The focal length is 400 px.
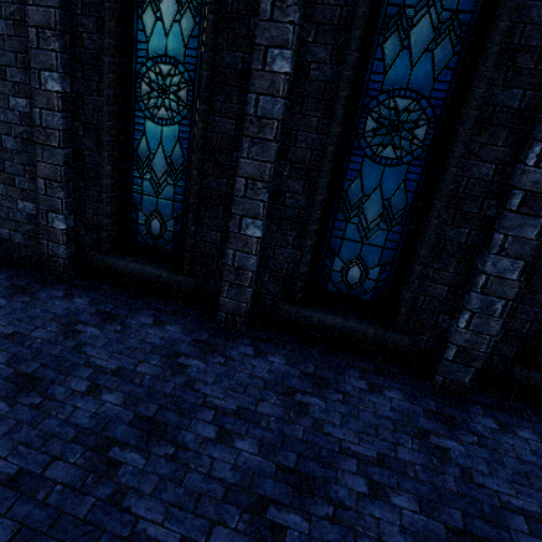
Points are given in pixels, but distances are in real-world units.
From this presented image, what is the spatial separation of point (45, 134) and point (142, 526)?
4.93 m

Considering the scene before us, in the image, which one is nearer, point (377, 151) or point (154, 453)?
point (154, 453)

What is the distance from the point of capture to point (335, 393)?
4933 millimetres

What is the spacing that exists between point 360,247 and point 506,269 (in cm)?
164

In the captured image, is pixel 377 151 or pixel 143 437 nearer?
pixel 143 437

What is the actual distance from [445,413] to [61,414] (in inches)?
170

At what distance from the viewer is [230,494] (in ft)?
11.4

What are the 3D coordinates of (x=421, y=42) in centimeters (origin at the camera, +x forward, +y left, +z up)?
(443, -162, 251)

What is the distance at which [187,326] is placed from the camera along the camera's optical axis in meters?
5.61

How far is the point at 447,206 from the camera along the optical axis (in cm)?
479

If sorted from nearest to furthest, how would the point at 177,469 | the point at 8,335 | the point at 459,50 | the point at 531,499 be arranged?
the point at 177,469
the point at 531,499
the point at 459,50
the point at 8,335

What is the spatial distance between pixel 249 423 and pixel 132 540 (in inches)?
61.6

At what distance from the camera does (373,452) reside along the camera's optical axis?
4.23 m

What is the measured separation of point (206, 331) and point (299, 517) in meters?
2.74

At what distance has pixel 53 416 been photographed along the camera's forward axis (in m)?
3.79

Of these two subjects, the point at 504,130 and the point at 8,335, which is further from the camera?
the point at 8,335

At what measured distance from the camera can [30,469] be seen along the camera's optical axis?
3264 millimetres

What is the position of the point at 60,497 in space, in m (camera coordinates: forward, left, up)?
(3.11, 1.71, -1.82)

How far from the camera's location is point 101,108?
5.19 m

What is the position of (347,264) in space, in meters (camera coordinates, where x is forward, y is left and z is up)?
(5.55, -1.03, 0.10)

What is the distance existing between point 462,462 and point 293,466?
1.83 metres

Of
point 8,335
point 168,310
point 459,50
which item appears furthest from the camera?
point 168,310

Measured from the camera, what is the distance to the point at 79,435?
3.66 meters
